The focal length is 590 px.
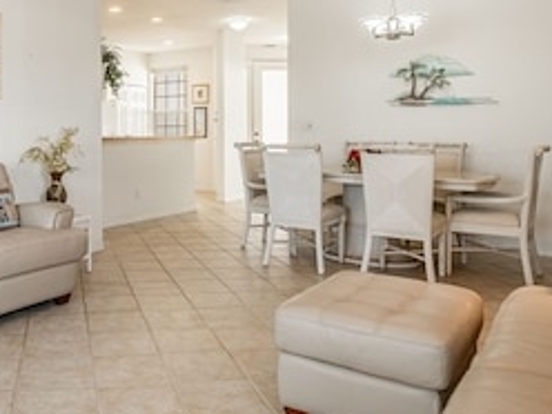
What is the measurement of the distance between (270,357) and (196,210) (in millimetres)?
4948

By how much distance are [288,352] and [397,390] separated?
35cm

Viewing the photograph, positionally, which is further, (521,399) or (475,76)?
(475,76)

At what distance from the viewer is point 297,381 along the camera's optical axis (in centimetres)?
225

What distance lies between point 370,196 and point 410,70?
219 cm

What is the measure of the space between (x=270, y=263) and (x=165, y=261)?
2.68 ft

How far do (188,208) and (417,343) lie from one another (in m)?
5.73

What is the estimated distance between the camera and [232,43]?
8.62 m

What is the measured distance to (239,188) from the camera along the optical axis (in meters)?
9.05

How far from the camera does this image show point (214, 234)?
608 cm

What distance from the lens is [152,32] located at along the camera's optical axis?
8.14m

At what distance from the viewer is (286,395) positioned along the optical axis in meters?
2.29

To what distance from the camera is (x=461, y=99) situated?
236 inches

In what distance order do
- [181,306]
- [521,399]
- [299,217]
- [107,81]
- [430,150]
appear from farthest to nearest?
1. [107,81]
2. [430,150]
3. [299,217]
4. [181,306]
5. [521,399]

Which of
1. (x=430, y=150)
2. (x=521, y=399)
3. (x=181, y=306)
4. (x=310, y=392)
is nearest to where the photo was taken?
(x=521, y=399)

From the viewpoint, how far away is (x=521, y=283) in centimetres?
469

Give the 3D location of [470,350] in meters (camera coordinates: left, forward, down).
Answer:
(-0.61, 2.35, 0.47)

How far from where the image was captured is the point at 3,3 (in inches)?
147

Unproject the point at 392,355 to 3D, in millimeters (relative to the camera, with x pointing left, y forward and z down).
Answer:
(-324, 2084, 446)

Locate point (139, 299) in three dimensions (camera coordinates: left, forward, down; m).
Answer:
(0.87, 3.71, 0.58)

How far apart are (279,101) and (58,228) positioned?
7.08 m

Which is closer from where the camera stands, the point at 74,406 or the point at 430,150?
the point at 74,406

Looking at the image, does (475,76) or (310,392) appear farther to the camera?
(475,76)
